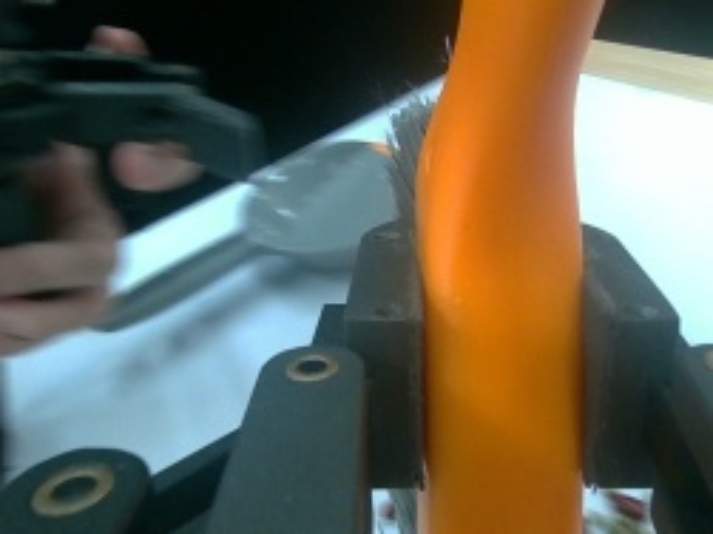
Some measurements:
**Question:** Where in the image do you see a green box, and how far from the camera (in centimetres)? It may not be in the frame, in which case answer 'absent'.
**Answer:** absent

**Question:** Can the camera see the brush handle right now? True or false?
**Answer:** True.

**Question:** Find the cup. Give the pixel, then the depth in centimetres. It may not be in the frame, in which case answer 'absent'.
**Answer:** absent

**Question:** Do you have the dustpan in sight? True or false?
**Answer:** True.

